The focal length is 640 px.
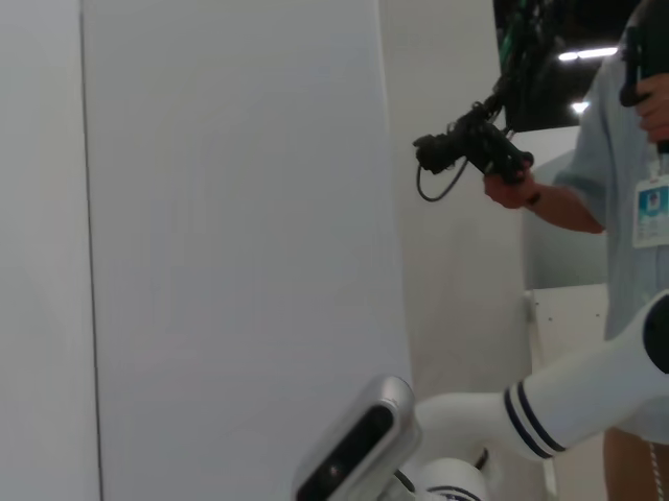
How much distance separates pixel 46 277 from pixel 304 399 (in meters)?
0.343

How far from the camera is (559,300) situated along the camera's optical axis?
5.556 feet

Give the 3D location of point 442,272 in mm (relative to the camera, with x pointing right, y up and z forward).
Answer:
(313, -53, 1730)

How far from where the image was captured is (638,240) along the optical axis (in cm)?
102.2

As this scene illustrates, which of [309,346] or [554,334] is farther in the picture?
[554,334]

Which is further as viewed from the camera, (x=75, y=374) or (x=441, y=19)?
(x=441, y=19)

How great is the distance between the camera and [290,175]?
84.2 cm

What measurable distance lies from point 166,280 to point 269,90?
287 mm

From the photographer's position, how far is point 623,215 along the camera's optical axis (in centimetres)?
105.3

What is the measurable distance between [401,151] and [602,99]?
0.733 metres

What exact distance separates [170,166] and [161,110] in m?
0.077

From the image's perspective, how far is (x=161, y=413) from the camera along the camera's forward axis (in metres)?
0.824

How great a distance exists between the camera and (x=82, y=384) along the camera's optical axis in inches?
31.62

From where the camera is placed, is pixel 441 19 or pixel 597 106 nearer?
pixel 597 106

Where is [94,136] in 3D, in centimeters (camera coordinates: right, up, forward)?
(-30.9, 15.6, 85.3)

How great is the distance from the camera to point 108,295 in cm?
84.0

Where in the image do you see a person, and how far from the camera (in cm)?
(627,156), 104.3 cm

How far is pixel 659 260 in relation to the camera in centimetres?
98.7
